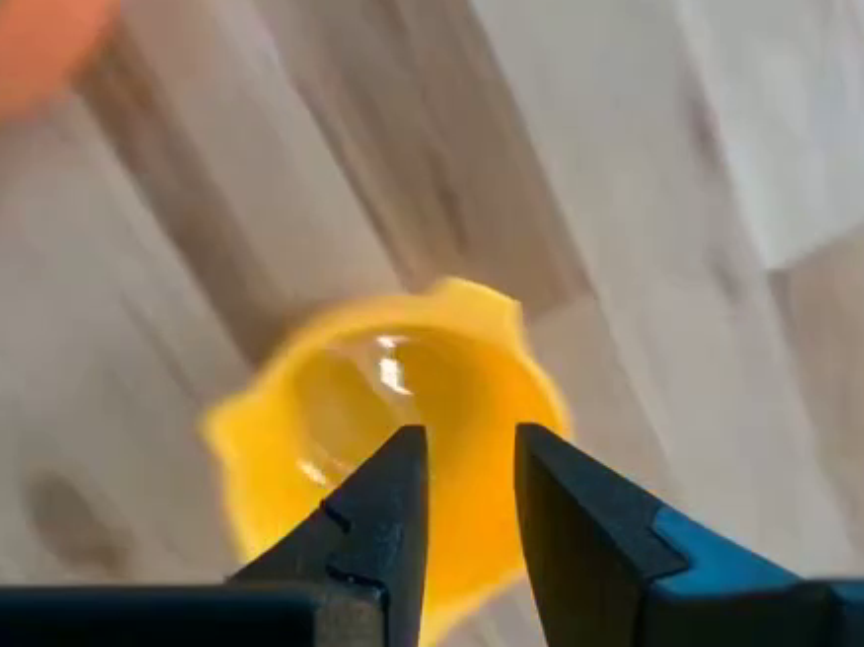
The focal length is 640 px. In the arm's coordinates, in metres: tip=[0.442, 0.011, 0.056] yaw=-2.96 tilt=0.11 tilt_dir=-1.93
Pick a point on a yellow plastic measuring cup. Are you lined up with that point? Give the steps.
Yellow plastic measuring cup: pixel (401, 359)
Going straight down, the gripper lands at: (445, 361)
Error right in the picture ≈ -0.011 m
Error up in the picture ≈ -0.001 m
Picture right, in the arm's axes = (cos(yaw), sin(yaw)) = (cos(-2.96), sin(-2.96)) = (-0.984, -0.181)
Picture up, in the arm's axes = (-sin(yaw), cos(yaw)) = (0.181, -0.984)
Move = error right × picture right + error up × picture up = -0.011 × (-0.984, -0.181) + (-0.001) × (0.181, -0.984) = (0.011, 0.003) m
Target = tip + move = (0.442, 0.011) + (0.011, 0.003) = (0.453, 0.014) m
Length of the move = √(0.011² + 0.003²) = 0.011 m
Lined up (within 0.02 m)? 0.011 < 0.02, so yes
